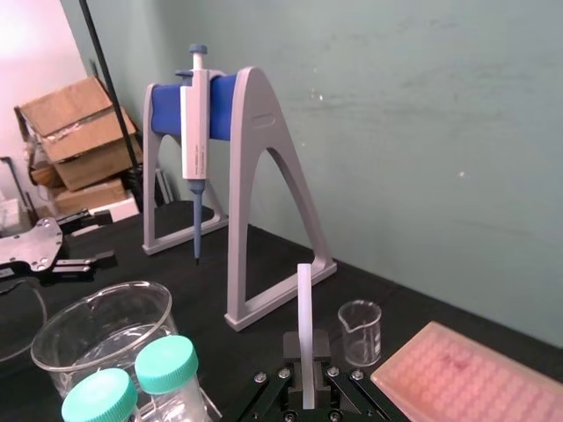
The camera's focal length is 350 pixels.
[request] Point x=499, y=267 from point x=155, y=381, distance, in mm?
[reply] 598
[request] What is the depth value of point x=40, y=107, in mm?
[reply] 1516
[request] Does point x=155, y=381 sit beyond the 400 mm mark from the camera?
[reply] No
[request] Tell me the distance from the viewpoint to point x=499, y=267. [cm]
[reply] 59.2
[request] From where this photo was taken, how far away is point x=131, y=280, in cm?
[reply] 53.0
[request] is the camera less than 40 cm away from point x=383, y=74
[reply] No
